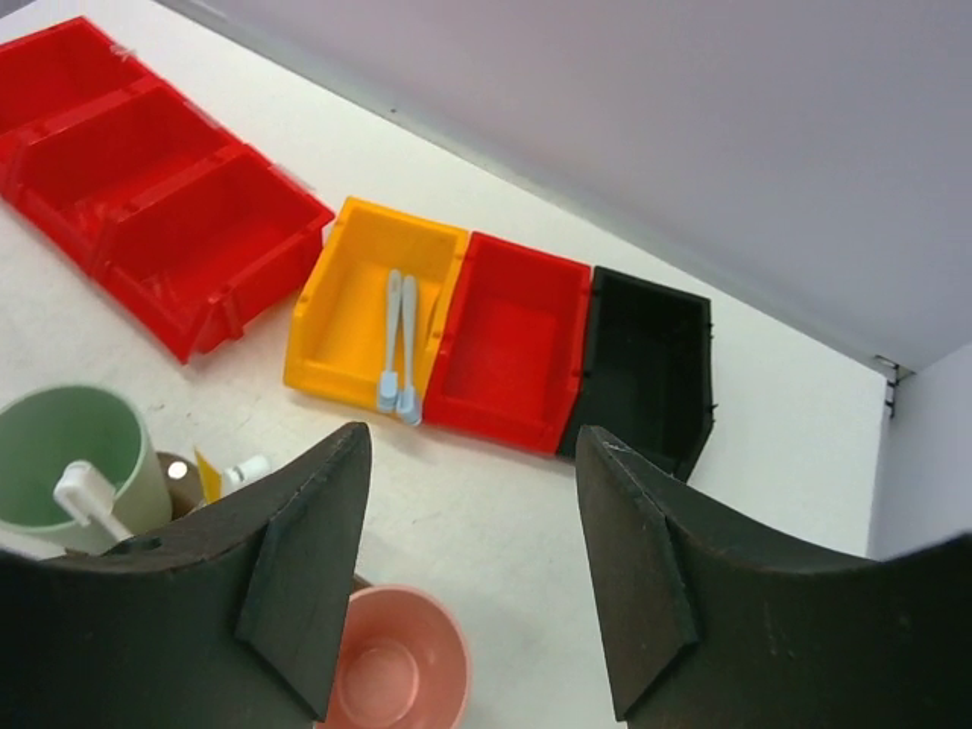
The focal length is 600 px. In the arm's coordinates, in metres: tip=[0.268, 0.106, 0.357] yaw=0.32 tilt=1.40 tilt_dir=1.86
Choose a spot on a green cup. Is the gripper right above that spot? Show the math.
Green cup: at (58, 426)
Going straight down, the gripper lands at: (408, 585)
Offset right in the picture ≈ -0.217 m
Offset up in the picture ≈ 0.089 m
Picture right, in the arm's axes = (cos(yaw), sin(yaw)) = (cos(0.32), sin(0.32)) = (0.949, 0.315)
Picture up, in the arm's axes = (-sin(yaw), cos(yaw)) = (-0.315, 0.949)
Move = offset right * picture right + offset up * picture up = -0.217 * (0.949, 0.315) + 0.089 * (-0.315, 0.949) = (-0.234, 0.016) m
Goal = tip + move = (0.268, 0.106) + (-0.234, 0.016) = (0.034, 0.122) m
Distance to move = sqrt((-0.234)^2 + 0.016^2) = 0.235 m
Lined up (within 0.02 m)? 0.235 >= 0.02, so no
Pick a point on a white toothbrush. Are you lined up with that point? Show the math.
White toothbrush: at (389, 378)
Going straight down, the gripper lands at: (408, 585)
Offset right in the picture ≈ -0.020 m
Offset up in the picture ≈ 0.174 m
Picture right, in the arm's axes = (cos(yaw), sin(yaw)) = (cos(0.32), sin(0.32)) = (0.949, 0.315)
Picture up, in the arm's axes = (-sin(yaw), cos(yaw)) = (-0.315, 0.949)
Move = offset right * picture right + offset up * picture up = -0.020 * (0.949, 0.315) + 0.174 * (-0.315, 0.949) = (-0.074, 0.159) m
Goal = tip + move = (0.268, 0.106) + (-0.074, 0.159) = (0.194, 0.265) m
Distance to move = sqrt((-0.074)^2 + 0.159^2) = 0.175 m
Lined up (within 0.02 m)? 0.175 >= 0.02, so no
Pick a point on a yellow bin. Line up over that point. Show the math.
Yellow bin: at (336, 348)
Going straight down, the gripper lands at: (408, 585)
Offset right in the picture ≈ -0.071 m
Offset up in the picture ≈ 0.233 m
Picture right, in the arm's axes = (cos(yaw), sin(yaw)) = (cos(0.32), sin(0.32)) = (0.949, 0.315)
Picture up, in the arm's axes = (-sin(yaw), cos(yaw)) = (-0.315, 0.949)
Move = offset right * picture right + offset up * picture up = -0.071 * (0.949, 0.315) + 0.233 * (-0.315, 0.949) = (-0.141, 0.199) m
Goal = tip + move = (0.268, 0.106) + (-0.141, 0.199) = (0.127, 0.305) m
Distance to move = sqrt((-0.141)^2 + 0.199^2) = 0.244 m
Lined up before the move (within 0.02 m)? 0.244 >= 0.02, so no
